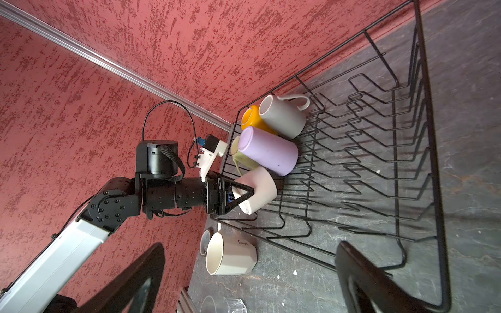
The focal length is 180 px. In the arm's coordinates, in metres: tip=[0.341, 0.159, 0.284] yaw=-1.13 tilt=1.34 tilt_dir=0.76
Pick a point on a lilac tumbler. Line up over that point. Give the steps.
Lilac tumbler: at (268, 149)
Going straight down, the gripper lands at: (421, 285)
Gap right in the picture ~ -0.116 m
Gap up in the picture ~ 0.232 m
Picture right, in the arm's axes = (cos(yaw), sin(yaw)) = (cos(-1.13), sin(-1.13)) = (0.427, -0.904)
Picture up, in the arm's axes = (-sin(yaw), cos(yaw)) = (0.904, 0.427)
Move = gap right * picture right + gap up * picture up = -0.116 * (0.427, -0.904) + 0.232 * (0.904, 0.427) = (0.160, 0.204) m
New position = tip + move = (0.341, 0.159) + (0.160, 0.204) = (0.501, 0.363) m
Length of the move = sqrt(0.160**2 + 0.204**2) = 0.259 m
Lined up already (within 0.02 m)? 0.259 >= 0.02, so no
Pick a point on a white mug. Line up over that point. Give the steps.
White mug: at (280, 114)
Going straight down, the gripper lands at: (421, 285)
Gap right in the picture ~ -0.073 m
Gap up in the picture ~ 0.307 m
Picture right, in the arm's axes = (cos(yaw), sin(yaw)) = (cos(-1.13), sin(-1.13)) = (0.427, -0.904)
Picture up, in the arm's axes = (-sin(yaw), cos(yaw)) = (0.904, 0.427)
Move = gap right * picture right + gap up * picture up = -0.073 * (0.427, -0.904) + 0.307 * (0.904, 0.427) = (0.246, 0.197) m
New position = tip + move = (0.341, 0.159) + (0.246, 0.197) = (0.587, 0.356) m
Length of the move = sqrt(0.246**2 + 0.197**2) = 0.315 m
Lined up already (within 0.02 m)? 0.315 >= 0.02, so no
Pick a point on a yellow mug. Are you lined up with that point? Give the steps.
Yellow mug: at (251, 120)
Going straight down, the gripper lands at: (421, 285)
Gap right in the picture ~ -0.155 m
Gap up in the picture ~ 0.353 m
Picture right, in the arm's axes = (cos(yaw), sin(yaw)) = (cos(-1.13), sin(-1.13)) = (0.427, -0.904)
Picture up, in the arm's axes = (-sin(yaw), cos(yaw)) = (0.904, 0.427)
Move = gap right * picture right + gap up * picture up = -0.155 * (0.427, -0.904) + 0.353 * (0.904, 0.427) = (0.253, 0.291) m
New position = tip + move = (0.341, 0.159) + (0.253, 0.291) = (0.594, 0.450) m
Length of the move = sqrt(0.253**2 + 0.291**2) = 0.386 m
Lined up (within 0.02 m)? 0.386 >= 0.02, so no
